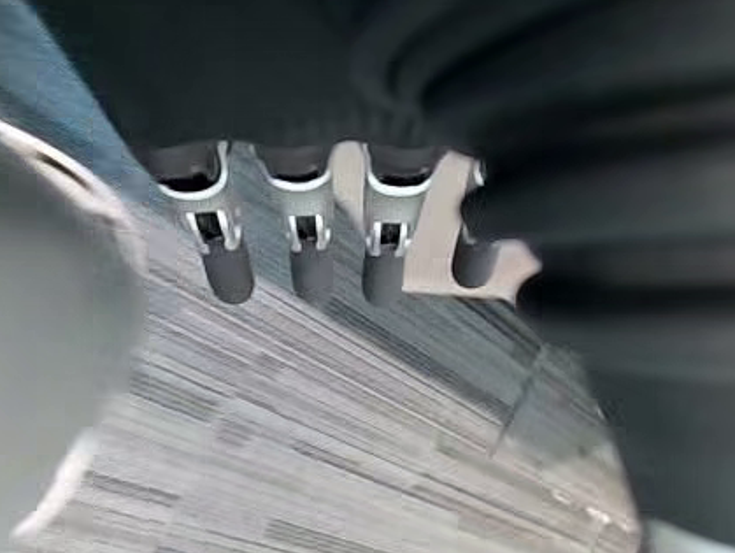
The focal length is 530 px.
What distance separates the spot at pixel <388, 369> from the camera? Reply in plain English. Roughly 82.7cm from the viewpoint.
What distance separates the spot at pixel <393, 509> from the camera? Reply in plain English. Roughly 85.1cm from the viewpoint.
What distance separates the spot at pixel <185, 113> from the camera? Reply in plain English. Roughly 8.8cm from the viewpoint.
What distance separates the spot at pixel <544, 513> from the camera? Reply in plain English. Roughly 102.4cm from the viewpoint.
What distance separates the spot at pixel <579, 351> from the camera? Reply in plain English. Roughly 7.1cm from the viewpoint.
